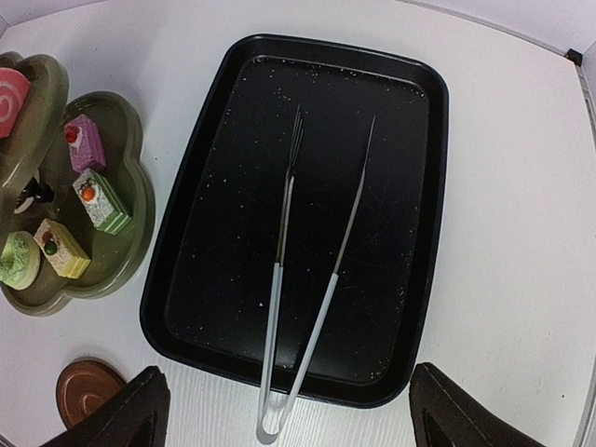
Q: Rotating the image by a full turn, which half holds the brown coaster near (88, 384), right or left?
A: Left.
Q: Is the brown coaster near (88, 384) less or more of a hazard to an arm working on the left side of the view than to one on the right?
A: More.
